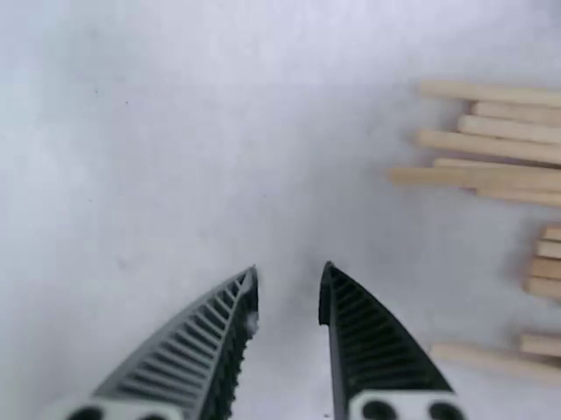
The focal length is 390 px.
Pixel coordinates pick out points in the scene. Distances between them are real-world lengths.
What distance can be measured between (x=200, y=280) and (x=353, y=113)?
8.2 centimetres

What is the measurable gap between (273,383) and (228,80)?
0.366ft

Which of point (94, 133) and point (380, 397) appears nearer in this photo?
point (380, 397)

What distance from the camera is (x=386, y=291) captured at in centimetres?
13.6

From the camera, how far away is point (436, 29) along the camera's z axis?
130 millimetres

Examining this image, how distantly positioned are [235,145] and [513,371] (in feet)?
0.392

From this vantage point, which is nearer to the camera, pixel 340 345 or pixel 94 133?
pixel 340 345

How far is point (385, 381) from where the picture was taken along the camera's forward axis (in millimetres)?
83

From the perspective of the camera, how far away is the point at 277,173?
14.2 centimetres

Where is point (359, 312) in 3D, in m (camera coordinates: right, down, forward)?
(0.021, 0.026, 0.104)

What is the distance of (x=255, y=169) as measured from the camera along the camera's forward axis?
0.144m

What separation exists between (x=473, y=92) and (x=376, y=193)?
0.141 ft

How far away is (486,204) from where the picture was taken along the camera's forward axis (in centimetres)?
12.9

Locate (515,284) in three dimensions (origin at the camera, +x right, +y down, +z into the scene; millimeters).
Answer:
(75, 23, 127)

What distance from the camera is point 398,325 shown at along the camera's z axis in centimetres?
9.9

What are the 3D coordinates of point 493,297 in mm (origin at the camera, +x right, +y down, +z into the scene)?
(69, 27, 128)

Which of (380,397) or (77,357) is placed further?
(77,357)

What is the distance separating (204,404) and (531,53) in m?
0.137

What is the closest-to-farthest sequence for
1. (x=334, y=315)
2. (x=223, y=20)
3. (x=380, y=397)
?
(x=380, y=397) < (x=334, y=315) < (x=223, y=20)

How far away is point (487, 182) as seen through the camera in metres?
0.124

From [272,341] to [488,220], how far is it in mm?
85

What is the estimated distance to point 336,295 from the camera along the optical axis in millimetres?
112

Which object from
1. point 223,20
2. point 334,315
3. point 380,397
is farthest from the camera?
point 223,20
